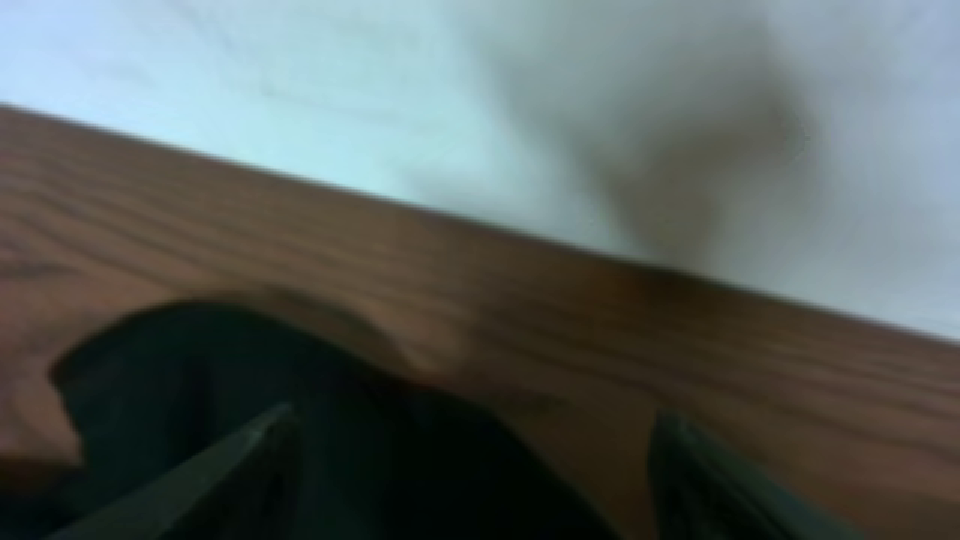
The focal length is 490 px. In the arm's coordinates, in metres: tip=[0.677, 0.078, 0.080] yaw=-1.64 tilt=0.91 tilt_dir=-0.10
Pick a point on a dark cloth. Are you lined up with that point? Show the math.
Dark cloth: at (417, 470)
Spot straight below the gripper: (468, 476)
Gap right in the picture ≈ -0.017 m
Gap up in the picture ≈ 0.002 m
Picture right, in the arm's axes = (cos(yaw), sin(yaw)) = (cos(-1.64), sin(-1.64)) = (-0.069, -0.998)
Picture up, in the arm's axes = (-sin(yaw), cos(yaw)) = (0.998, -0.069)
Move = gap right × picture right + gap up × picture up = -0.017 × (-0.069, -0.998) + 0.002 × (0.998, -0.069) = (0.003, 0.017) m
Target = tip + move = (0.677, 0.078) + (0.003, 0.017) = (0.680, 0.095) m
Length of the move = √(0.003² + 0.017²) = 0.017 m
Lined up (within 0.02 m)? 0.017 < 0.02, so yes
